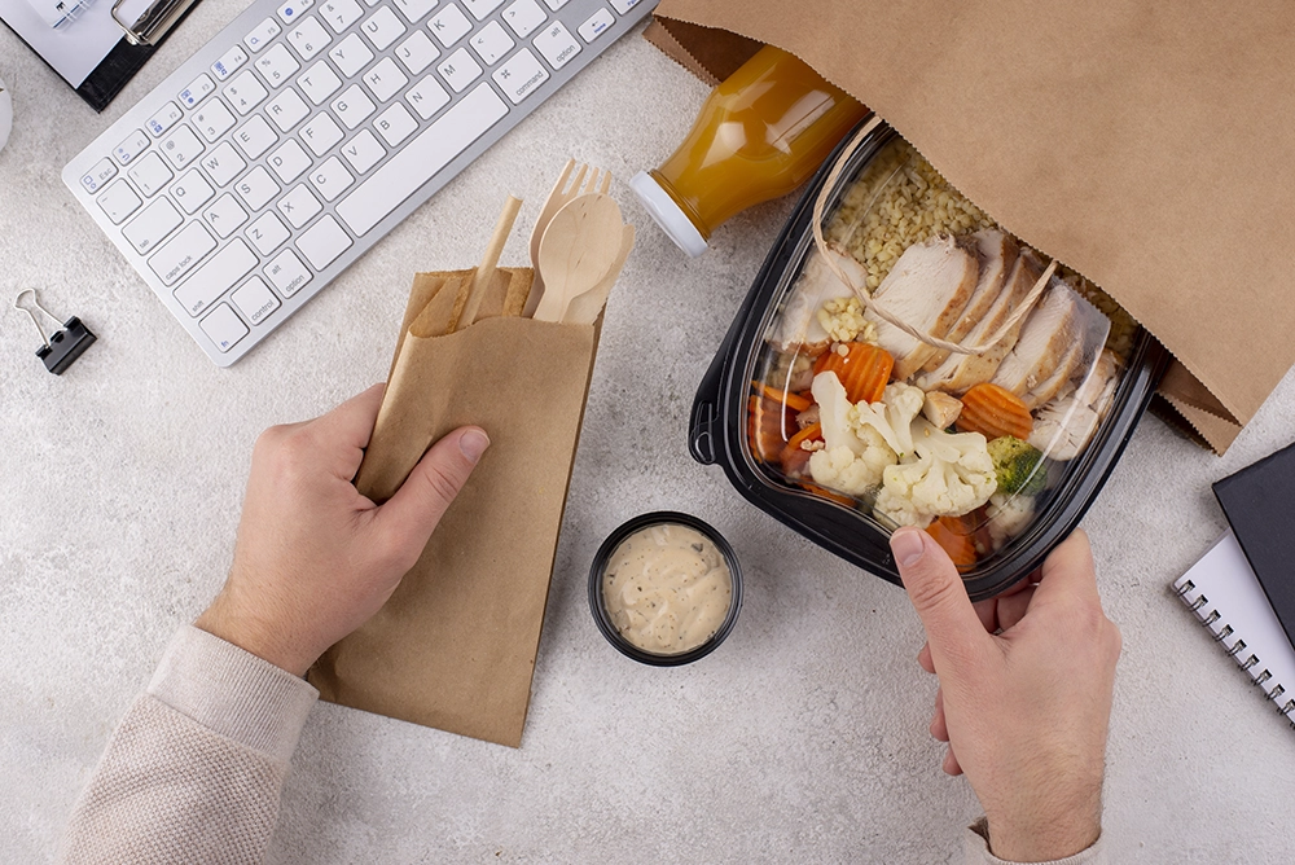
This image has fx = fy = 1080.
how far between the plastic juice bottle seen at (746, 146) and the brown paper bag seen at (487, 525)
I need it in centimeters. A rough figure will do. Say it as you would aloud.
twenty centimetres
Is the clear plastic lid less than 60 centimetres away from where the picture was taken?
yep
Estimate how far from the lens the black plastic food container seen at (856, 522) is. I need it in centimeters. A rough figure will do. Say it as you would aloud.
forty-four centimetres
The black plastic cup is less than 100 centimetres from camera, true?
yep
